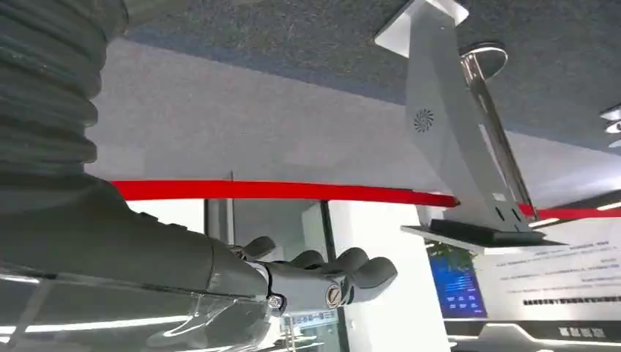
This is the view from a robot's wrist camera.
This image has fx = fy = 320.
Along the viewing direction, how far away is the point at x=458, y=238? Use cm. Roughly 97.4 centimetres from the viewpoint.
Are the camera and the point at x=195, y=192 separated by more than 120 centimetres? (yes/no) No
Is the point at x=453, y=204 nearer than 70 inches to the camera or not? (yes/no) Yes
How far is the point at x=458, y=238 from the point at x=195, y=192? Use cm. Approximately 77.9 centimetres.
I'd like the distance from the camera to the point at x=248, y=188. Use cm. Roughly 85.7 centimetres from the viewpoint.
